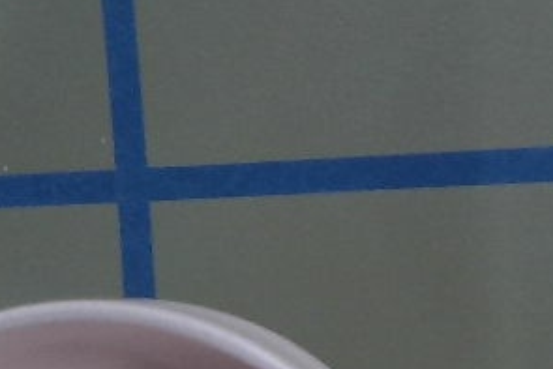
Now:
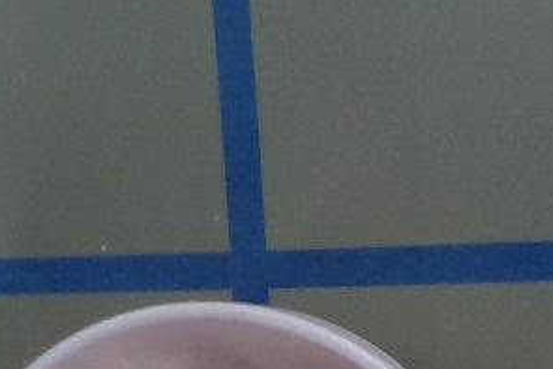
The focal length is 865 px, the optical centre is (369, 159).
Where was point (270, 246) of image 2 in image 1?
[150, 163]
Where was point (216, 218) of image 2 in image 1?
[103, 141]
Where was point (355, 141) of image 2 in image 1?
[220, 73]
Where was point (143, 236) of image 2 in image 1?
[40, 158]
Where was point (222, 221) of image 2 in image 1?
[107, 144]
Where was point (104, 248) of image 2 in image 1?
[5, 169]
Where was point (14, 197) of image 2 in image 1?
out of view
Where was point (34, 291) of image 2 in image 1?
out of view
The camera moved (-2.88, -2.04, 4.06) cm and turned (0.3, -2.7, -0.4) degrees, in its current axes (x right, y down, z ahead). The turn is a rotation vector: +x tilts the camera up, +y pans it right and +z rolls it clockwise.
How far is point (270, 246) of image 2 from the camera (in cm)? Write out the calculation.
Match in image 1: (150, 163)
Lens distortion: small
Without the rotation = (150, 163) rotated by (-0.3, 2.7, 0.4) degrees = (193, 166)
Parallax in y = 166 − 246 = -80 px
Pixels from centre = 166 − 159 = 7 px
Depth = (focal length × move down − pixels from centre × move ahead) / parallax = (865 × (-2.04) − 7 × 4.06) / (-80) = (-1764.6 − 28.42) / (-80) = -1793.02 / (-80) = 22.4 cm
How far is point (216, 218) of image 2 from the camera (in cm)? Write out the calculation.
Match in image 1: (103, 141)
Lens distortion: small
Without the rotation = (103, 141) rotated by (-0.3, 2.7, 0.4) degrees = (147, 144)
Parallax in y = 144 − 218 = -74 px
Pixels from centre = 144 − 159 = -15 px
Depth = (focal length × move down − pixels from centre × move ahead) / parallax = (865 × (-2.04) − (-15) × 4.06) / (-74) = (-1764.6 − (-60.9)) / (-74) = -1703.7 / (-74) = 23.0 cm
